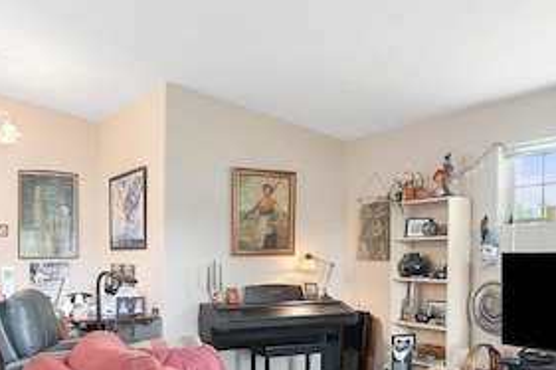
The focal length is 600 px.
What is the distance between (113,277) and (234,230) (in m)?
1.16

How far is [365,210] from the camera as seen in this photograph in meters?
5.80

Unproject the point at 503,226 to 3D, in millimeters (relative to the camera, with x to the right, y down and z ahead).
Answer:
(1691, 336, 4599)

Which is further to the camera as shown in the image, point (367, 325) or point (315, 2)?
point (367, 325)

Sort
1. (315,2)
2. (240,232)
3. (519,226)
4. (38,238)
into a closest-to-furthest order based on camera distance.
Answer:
(315,2) < (519,226) < (240,232) < (38,238)

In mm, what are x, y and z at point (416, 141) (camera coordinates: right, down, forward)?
(1199, -353, 5397)

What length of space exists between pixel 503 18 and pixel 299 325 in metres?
2.85

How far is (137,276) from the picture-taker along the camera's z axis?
551 cm

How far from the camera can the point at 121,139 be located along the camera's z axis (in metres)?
6.14

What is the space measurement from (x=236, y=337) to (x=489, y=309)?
200 cm

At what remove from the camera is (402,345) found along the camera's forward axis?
477 cm

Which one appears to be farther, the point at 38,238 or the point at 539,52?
the point at 38,238

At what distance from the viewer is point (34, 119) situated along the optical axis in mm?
6531

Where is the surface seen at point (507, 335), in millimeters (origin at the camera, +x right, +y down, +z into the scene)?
(1592, 1062, 4149)

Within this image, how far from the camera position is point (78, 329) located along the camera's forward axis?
5116 mm

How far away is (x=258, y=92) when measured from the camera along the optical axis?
5167mm

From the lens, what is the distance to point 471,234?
480 centimetres

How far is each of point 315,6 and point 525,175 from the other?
2.14 m

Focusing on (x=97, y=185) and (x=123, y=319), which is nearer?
(x=123, y=319)

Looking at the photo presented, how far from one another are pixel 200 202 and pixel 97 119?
85.6 inches

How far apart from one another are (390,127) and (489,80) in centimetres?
139

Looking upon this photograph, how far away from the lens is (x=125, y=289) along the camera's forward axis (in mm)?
5362

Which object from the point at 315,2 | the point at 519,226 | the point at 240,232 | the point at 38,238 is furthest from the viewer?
the point at 38,238
